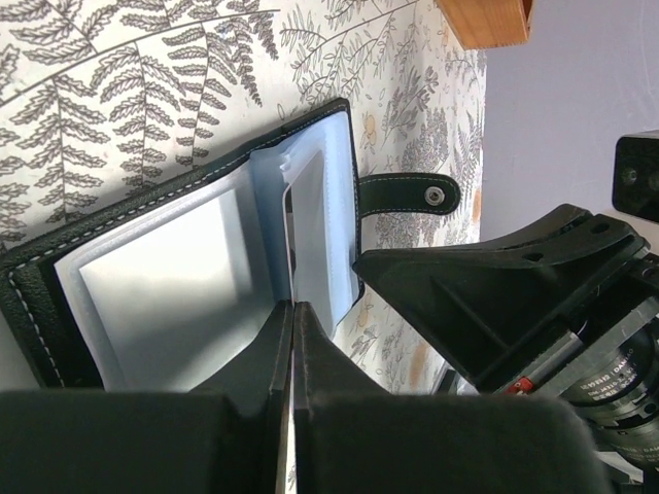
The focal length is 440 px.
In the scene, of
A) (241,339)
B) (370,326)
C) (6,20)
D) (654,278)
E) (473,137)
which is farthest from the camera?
(473,137)

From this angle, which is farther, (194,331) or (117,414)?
(194,331)

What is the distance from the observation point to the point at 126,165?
10.8cm

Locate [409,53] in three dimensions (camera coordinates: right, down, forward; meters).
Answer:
(0.047, -0.116, 0.268)

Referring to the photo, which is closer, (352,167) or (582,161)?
(352,167)

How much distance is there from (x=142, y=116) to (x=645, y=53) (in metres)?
0.521

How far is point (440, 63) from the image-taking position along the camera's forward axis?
324mm

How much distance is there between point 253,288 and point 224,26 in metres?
0.083

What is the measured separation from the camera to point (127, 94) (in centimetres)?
10.6

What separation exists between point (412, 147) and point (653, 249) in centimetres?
14.2

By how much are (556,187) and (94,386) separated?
0.577m

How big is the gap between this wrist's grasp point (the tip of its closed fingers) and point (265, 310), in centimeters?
1.4

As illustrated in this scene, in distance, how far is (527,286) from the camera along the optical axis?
0.706 feet

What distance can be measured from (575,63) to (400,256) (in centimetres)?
39.9

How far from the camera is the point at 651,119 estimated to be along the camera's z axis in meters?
0.484

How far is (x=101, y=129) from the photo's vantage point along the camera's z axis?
101mm

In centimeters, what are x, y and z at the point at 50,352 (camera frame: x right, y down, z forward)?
(-5.9, 2.2, 8.8)

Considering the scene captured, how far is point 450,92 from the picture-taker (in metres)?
0.359

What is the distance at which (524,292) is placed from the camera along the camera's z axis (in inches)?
8.50

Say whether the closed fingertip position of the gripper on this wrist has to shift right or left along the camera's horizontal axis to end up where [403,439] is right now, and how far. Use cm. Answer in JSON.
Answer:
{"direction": "right", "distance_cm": 1.7}

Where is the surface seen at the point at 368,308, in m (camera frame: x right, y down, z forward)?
(0.022, 0.036, 0.262)

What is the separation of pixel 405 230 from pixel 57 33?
0.241 meters

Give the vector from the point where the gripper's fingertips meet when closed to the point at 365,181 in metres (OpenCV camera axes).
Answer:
(0.029, -0.053, 0.074)

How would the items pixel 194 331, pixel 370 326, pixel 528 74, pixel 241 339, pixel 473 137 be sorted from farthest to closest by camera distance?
pixel 528 74 → pixel 473 137 → pixel 370 326 → pixel 241 339 → pixel 194 331

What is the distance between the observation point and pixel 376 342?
28.2cm

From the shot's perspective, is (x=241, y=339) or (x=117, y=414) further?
(x=241, y=339)

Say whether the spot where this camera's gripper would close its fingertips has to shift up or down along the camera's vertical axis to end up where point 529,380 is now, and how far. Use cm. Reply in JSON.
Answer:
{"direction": "down", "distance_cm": 4.0}
